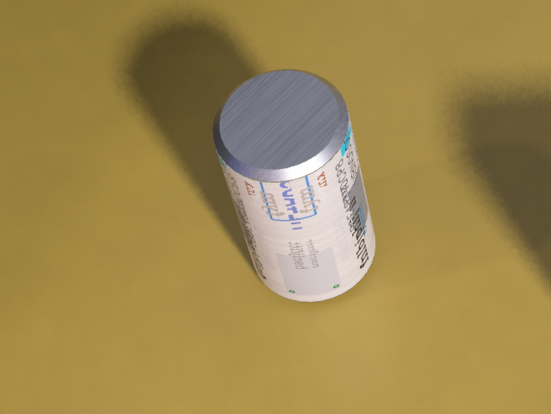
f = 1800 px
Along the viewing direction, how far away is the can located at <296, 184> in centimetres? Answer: 84.6 cm, roughly.
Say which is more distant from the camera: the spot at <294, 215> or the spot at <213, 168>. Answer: It would be the spot at <213, 168>.
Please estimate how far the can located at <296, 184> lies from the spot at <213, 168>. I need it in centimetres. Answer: Approximately 15.9 cm.
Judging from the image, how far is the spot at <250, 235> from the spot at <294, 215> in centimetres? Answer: It comes to 4.3 cm.
